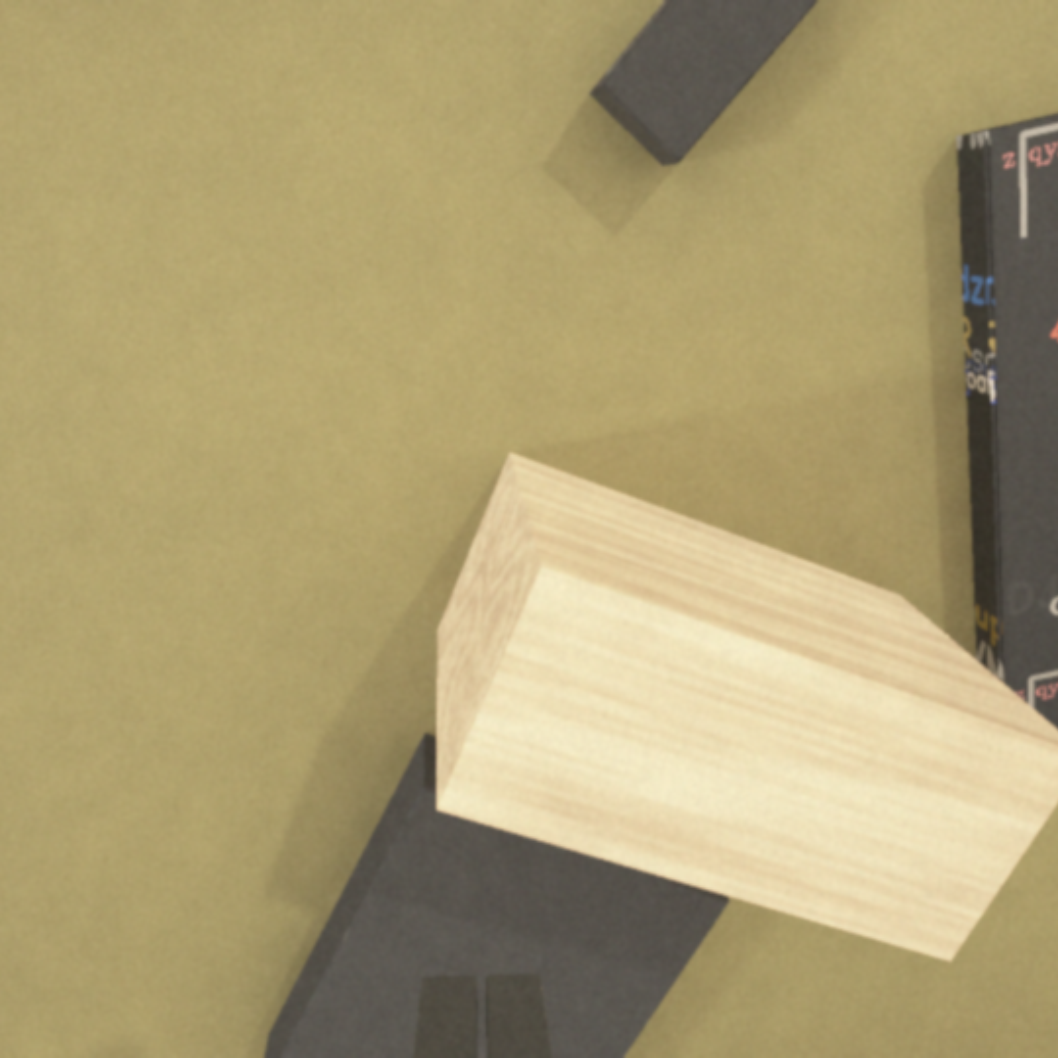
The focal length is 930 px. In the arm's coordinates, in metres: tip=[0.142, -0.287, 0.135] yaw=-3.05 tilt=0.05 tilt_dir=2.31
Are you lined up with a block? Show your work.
Block: at (731, 718)
Spot straight below the gripper: (457, 543)
Gap right in the image ~ 0.058 m
Gap up in the image ~ -0.008 m
Image right, in the arm's axes = (cos(yaw), sin(yaw)) = (cos(-3.05), sin(-3.05)) = (-0.996, -0.091)
Image up, in the arm's axes = (-sin(yaw), cos(yaw)) = (0.091, -0.996)
Move = gap right * image right + gap up * image up = 0.058 * (-0.996, -0.091) + (-0.008) * (0.091, -0.996) = (-0.058, 0.003) m
New position = tip + move = (0.142, -0.287) + (-0.058, 0.003) = (0.084, -0.284) m
Distance to move = sqrt((-0.058)**2 + 0.003**2) = 0.058 m
Lined up (within 0.02 m)? 0.058 >= 0.02, so no
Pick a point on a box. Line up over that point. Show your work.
Box: at (482, 925)
Spot straight below the gripper: (457, 543)
Gap right in the image ~ 0.005 m
Gap up in the image ~ -0.117 m
Image right, in the arm's axes = (cos(yaw), sin(yaw)) = (cos(-3.05), sin(-3.05)) = (-0.996, -0.091)
Image up, in the arm's axes = (-sin(yaw), cos(yaw)) = (0.091, -0.996)
Move = gap right * image right + gap up * image up = 0.005 * (-0.996, -0.091) + (-0.117) * (0.091, -0.996) = (-0.016, 0.116) m
New position = tip + move = (0.142, -0.287) + (-0.016, 0.116) = (0.126, -0.171) m
Distance to move = sqrt((-0.016)**2 + 0.116**2) = 0.117 m
Lined up before the move (within 0.02 m)? 0.117 >= 0.02, so no
